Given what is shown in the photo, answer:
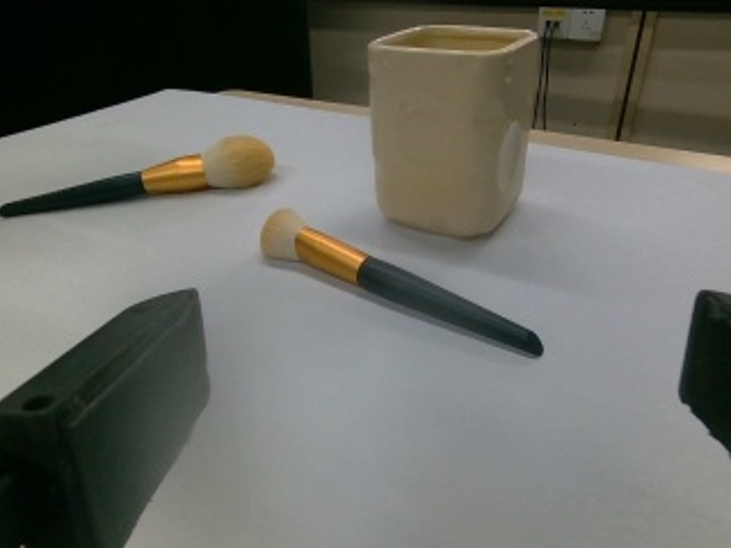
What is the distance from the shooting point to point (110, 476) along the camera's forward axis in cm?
6.6

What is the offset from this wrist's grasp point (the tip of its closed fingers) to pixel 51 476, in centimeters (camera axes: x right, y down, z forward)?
(-5.3, 1.7, -5.2)

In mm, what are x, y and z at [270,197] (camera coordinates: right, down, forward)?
(-69, -56, 371)

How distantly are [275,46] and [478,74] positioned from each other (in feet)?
4.087

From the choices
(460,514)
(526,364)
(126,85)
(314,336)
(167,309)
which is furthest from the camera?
(126,85)

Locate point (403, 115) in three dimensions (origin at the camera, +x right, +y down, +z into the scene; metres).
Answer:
(0.021, -0.087, 0.271)

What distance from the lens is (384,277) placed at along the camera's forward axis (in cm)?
25.1

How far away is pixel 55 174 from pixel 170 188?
0.135 m

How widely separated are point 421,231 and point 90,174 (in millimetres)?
301

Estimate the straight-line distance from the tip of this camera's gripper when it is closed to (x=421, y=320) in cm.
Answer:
13.0

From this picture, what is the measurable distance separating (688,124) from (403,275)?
1408 millimetres

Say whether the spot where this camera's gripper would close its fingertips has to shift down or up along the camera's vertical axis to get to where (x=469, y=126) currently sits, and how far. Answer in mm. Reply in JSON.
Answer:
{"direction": "up", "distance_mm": 83}

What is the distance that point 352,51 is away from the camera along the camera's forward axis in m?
1.697

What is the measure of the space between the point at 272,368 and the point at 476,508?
10.4cm

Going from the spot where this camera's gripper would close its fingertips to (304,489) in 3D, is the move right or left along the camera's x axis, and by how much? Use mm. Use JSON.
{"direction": "left", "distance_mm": 37}

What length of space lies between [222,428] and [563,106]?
1.495 meters

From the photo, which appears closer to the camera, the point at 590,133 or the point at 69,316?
the point at 69,316

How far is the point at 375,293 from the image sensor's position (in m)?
0.256

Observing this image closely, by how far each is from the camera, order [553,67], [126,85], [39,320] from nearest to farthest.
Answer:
1. [39,320]
2. [126,85]
3. [553,67]

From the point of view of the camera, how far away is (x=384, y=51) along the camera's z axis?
0.260 meters

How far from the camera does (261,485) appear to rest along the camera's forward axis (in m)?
0.174

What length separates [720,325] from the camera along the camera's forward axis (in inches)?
3.03

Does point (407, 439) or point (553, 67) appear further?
point (553, 67)

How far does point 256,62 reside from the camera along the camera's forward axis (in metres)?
1.327

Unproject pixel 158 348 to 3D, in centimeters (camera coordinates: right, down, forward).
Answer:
(-3.1, 1.1, 7.6)

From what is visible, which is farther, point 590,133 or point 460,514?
point 590,133

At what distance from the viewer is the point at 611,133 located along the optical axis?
4.605ft
